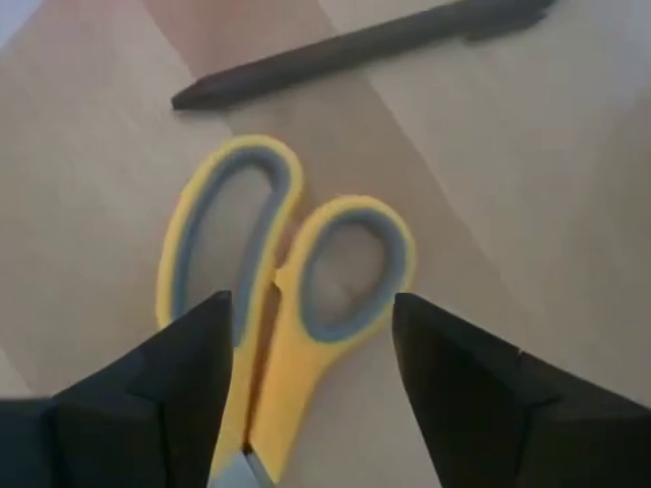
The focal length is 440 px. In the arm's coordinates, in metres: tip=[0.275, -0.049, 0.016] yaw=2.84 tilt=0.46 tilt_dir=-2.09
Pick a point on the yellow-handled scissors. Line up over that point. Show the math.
Yellow-handled scissors: pixel (294, 358)
Where the gripper would land: (302, 312)
Error right in the image ≈ -0.002 m
Error up in the image ≈ -0.013 m
Image right, in the arm's axes = (cos(yaw), sin(yaw)) = (cos(2.84), sin(2.84)) = (-0.955, 0.297)
Image up, in the arm's axes = (-sin(yaw), cos(yaw)) = (-0.297, -0.955)
Move = error right · image right + error up · image up = -0.002 · (-0.955, 0.297) + (-0.013) · (-0.297, -0.955) = (0.006, 0.012) m
New position = tip + move = (0.275, -0.049) + (0.006, 0.012) = (0.281, -0.037) m
Distance to move = √(0.006² + 0.012²) = 0.013 m
Lined up to begin with (within 0.02 m)? 0.013 < 0.02, so yes
